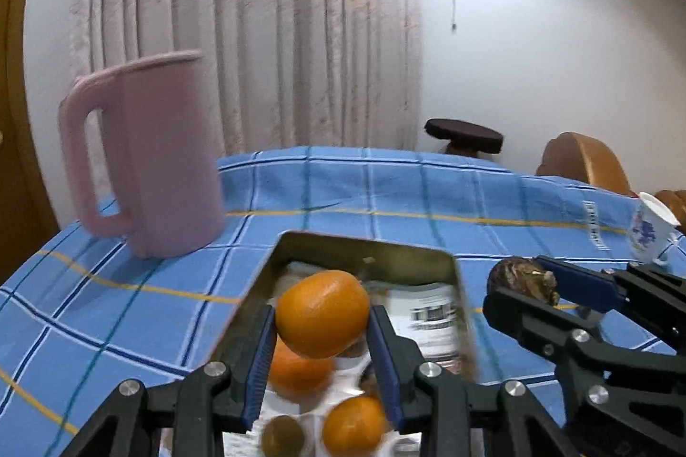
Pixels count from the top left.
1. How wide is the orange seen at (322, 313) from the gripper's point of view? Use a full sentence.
To fit around the orange seen at (322, 313), the fingers should spread 1.5 inches.
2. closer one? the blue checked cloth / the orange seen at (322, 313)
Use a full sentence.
Of the blue checked cloth and the orange seen at (322, 313), nearest the camera position is the orange.
